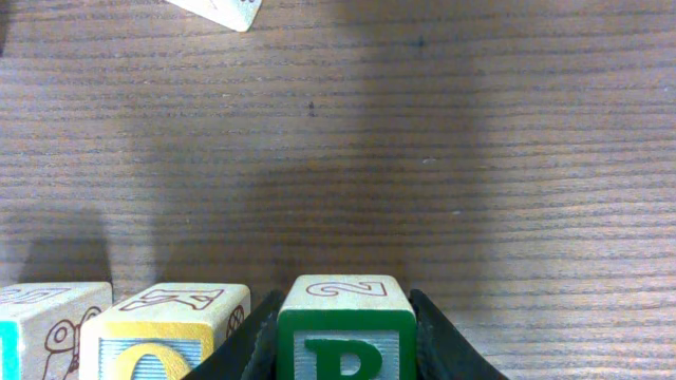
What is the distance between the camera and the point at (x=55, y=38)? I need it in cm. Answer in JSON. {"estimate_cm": 10.3}
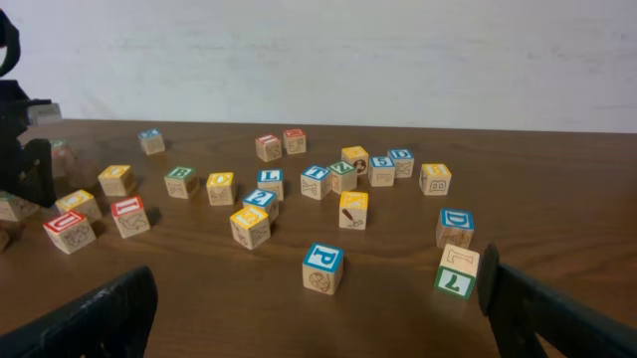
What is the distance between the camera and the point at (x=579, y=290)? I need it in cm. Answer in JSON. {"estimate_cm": 29.0}
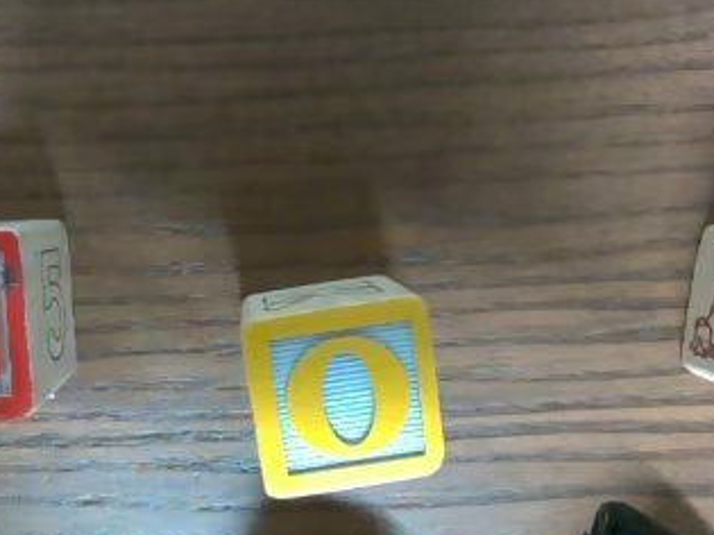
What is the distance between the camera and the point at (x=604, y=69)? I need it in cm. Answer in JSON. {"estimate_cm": 14.8}
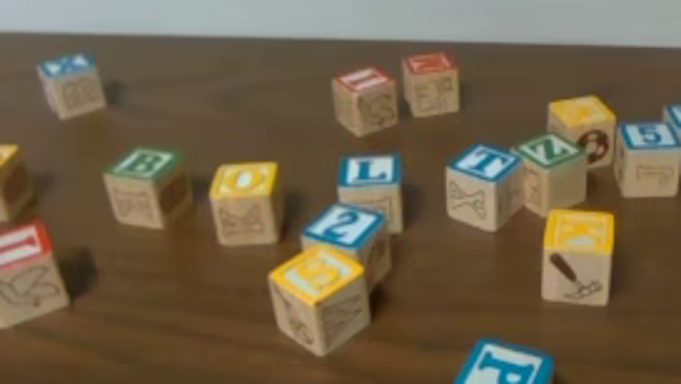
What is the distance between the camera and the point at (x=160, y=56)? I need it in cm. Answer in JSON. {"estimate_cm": 64.0}
